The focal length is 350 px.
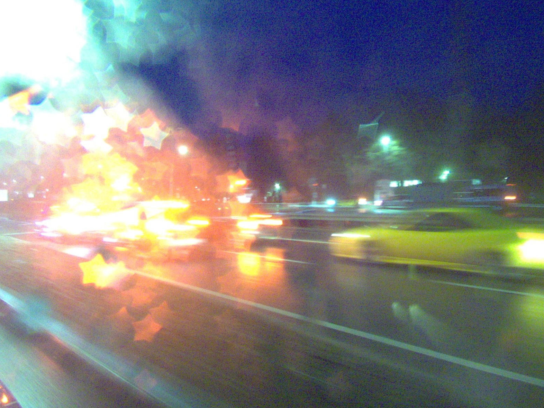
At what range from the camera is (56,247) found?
38.5 ft

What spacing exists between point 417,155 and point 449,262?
43.7 meters

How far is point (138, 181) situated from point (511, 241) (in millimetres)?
24371

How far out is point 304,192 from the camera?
6060 cm

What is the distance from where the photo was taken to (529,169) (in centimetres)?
2067

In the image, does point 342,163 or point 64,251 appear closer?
point 64,251

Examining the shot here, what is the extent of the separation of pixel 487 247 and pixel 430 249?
0.98 meters

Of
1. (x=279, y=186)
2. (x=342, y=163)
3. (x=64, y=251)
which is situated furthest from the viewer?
(x=279, y=186)

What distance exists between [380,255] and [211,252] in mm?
4655

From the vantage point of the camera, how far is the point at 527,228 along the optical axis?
620 centimetres

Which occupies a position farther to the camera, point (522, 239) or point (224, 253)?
point (224, 253)

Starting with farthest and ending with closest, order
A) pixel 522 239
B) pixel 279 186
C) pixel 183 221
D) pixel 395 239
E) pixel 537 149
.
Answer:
pixel 279 186
pixel 537 149
pixel 183 221
pixel 395 239
pixel 522 239

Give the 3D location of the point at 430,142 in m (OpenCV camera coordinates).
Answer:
(21.58, -8.19, 48.14)

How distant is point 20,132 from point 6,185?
53440mm

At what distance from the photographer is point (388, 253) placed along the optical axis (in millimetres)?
7670

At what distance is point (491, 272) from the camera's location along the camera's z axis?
21.1ft

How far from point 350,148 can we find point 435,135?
1093cm

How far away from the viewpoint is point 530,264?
6.10 meters

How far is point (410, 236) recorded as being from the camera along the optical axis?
24.2ft

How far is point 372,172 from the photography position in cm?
5605

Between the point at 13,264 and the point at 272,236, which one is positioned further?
the point at 272,236

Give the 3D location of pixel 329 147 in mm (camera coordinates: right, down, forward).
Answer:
(9264, -8978, 56499)

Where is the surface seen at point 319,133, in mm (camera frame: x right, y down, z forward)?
(7405, -10693, 54179)
